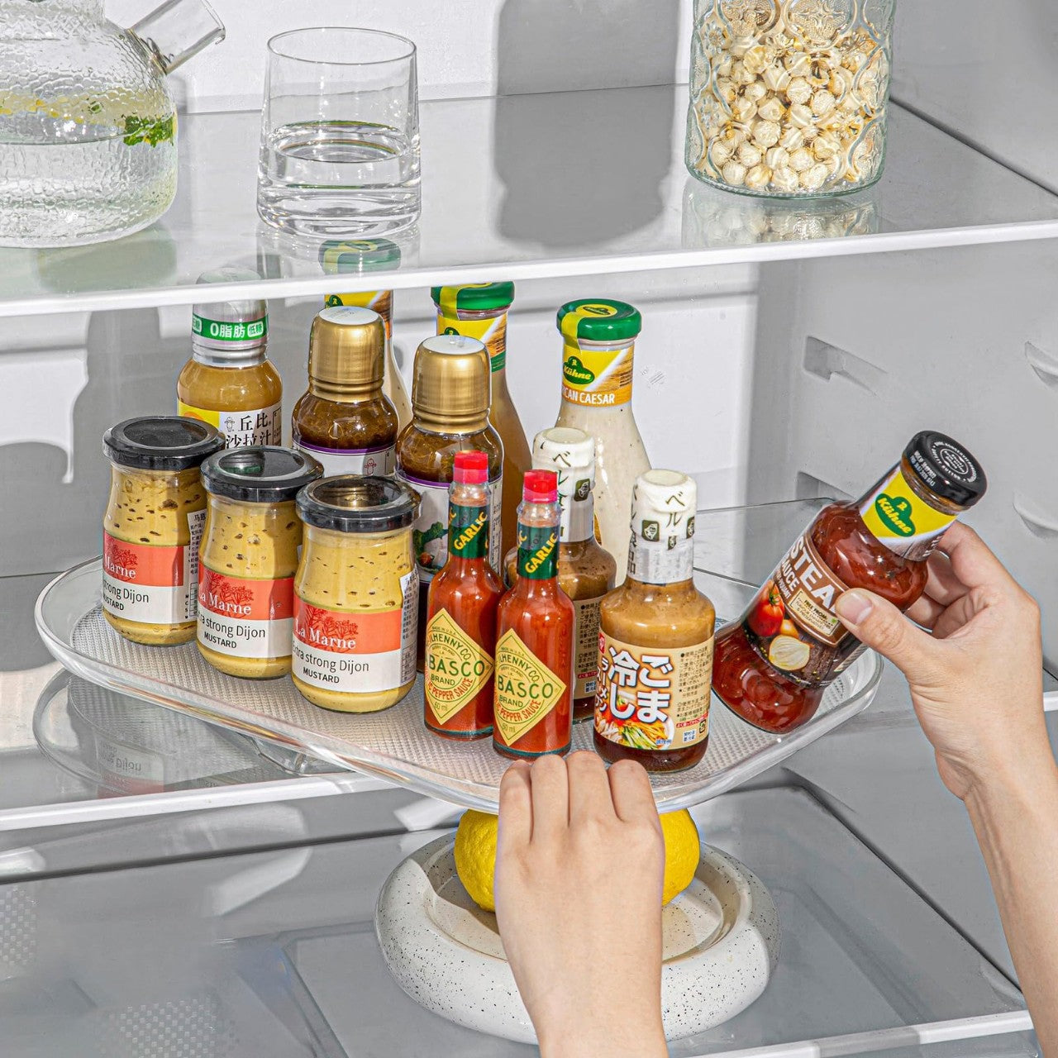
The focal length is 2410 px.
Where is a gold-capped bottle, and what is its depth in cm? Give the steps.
Pixel: (438, 445)
Edges: (419, 668), (454, 335)
Apparent size = √((454 - 419)² + (668 - 335)²) = 335 px
Actual size ≈ 15.8 cm
Distance = focal length × actual size / apparent size = 2410 × 15.8 / 335 = 113.7 cm
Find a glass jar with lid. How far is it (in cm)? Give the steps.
Pixel: (251, 559)
Edges: (242, 676), (259, 448)
Apparent size = √((259 - 242)² + (676 - 448)²) = 229 px
Actual size ≈ 10.8 cm
Distance = focal length × actual size / apparent size = 2410 × 10.8 / 229 = 113.7 cm
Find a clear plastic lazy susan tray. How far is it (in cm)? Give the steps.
Pixel: (397, 724)
Edges: (49, 648), (849, 717)
Apparent size = √((849 - 49)² + (717 - 648)²) = 803 px
Actual size ≈ 38.3 cm
Distance = focal length × actual size / apparent size = 2410 × 38.3 / 803 = 114.9 cm
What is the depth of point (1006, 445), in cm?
124.0
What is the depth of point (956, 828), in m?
1.352
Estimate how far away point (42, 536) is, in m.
1.346
